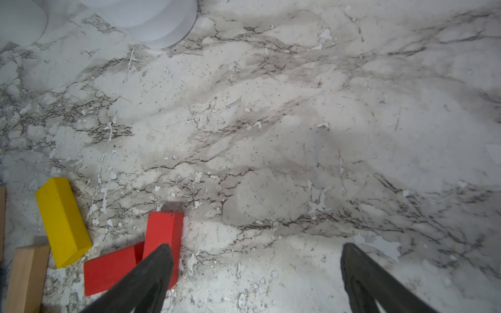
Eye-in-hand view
Q1. How far forward of the tool tip is the yellow block at column 70, row 242, along the tool axis? Give it in centimetres. Roughly is fine.
A1. 6

Q2. Sideways move to line up with the yellow block at column 70, row 242, please. Give it in centimetres. Roughly is fine. Count left as positive.
A2. 19

